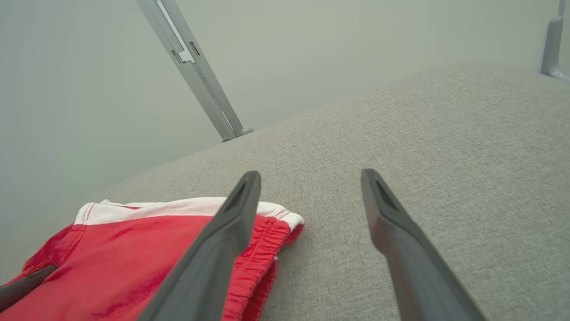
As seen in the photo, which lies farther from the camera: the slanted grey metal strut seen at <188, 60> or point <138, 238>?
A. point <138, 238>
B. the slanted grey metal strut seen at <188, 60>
B. the slanted grey metal strut seen at <188, 60>
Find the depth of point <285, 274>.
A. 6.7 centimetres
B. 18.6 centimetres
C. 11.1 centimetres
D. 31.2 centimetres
B. 18.6 centimetres
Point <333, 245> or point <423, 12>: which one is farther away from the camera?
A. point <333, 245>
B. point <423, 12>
B. point <423, 12>
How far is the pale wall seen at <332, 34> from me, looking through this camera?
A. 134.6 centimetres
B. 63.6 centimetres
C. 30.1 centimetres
B. 63.6 centimetres
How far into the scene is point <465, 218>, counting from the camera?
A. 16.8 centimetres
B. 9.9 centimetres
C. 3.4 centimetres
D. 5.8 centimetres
A. 16.8 centimetres
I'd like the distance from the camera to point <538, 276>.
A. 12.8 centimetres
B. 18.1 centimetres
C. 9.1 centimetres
A. 12.8 centimetres
